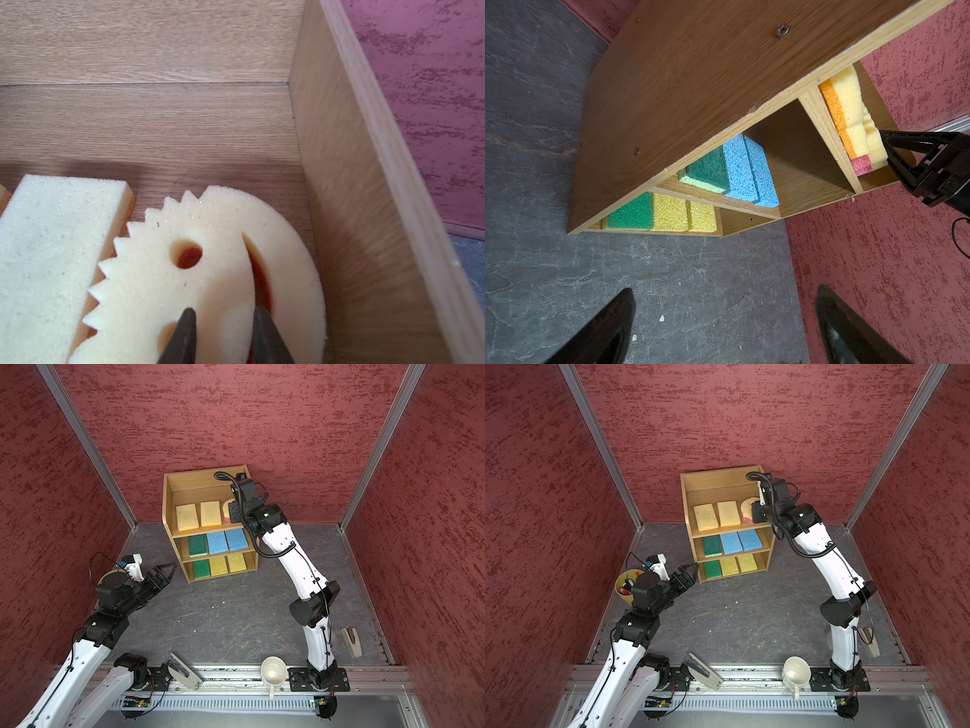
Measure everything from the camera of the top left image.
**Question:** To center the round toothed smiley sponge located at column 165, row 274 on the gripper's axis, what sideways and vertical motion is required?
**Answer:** Left: 0.023 metres; up: 0.009 metres

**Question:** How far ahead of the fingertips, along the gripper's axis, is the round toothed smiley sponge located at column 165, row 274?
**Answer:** 0.015 metres

